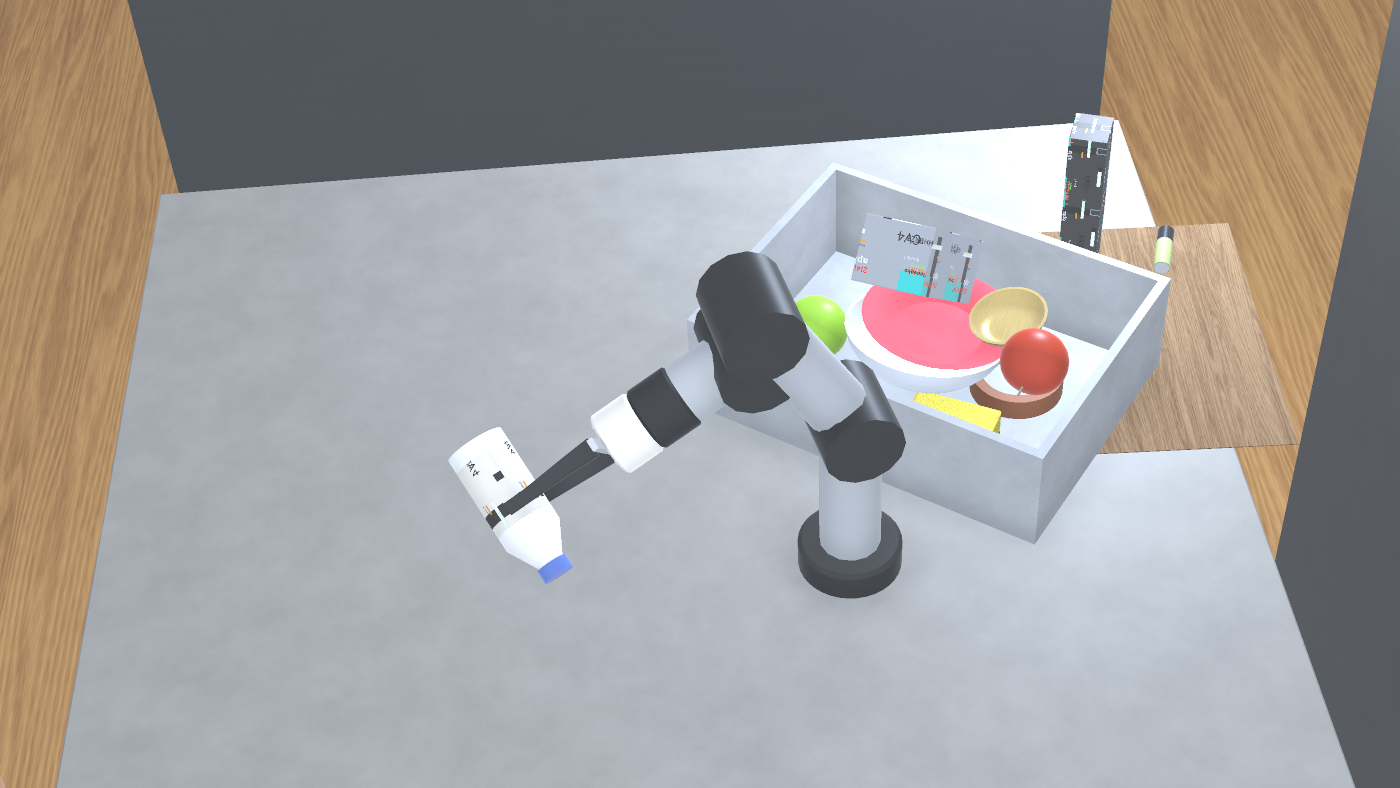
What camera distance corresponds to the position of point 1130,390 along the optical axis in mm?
2232

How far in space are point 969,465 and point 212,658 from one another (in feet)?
2.471

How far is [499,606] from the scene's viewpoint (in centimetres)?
209.2

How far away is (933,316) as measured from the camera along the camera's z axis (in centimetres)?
226.7

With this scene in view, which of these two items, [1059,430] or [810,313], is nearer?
[1059,430]

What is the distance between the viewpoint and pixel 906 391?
227.9 cm

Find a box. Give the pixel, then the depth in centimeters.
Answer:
(1086, 181), 232.3 centimeters

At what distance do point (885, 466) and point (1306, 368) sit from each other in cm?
180.2

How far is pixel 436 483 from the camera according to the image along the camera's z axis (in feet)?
7.270

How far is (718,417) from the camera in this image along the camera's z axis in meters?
2.268

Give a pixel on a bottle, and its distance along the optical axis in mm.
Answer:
(497,485), 1913 mm

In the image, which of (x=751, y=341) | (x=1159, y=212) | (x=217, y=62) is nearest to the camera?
(x=751, y=341)

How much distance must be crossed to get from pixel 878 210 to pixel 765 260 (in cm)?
53.4

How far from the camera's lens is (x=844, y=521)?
203.2 centimetres

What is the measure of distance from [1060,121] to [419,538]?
3.538ft

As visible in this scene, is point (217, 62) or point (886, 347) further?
point (217, 62)

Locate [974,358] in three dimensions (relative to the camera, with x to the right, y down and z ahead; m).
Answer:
(0.282, -0.036, 2.210)

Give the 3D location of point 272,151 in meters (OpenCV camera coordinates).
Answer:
(-0.538, -0.305, 2.708)

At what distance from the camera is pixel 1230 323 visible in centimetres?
233.8
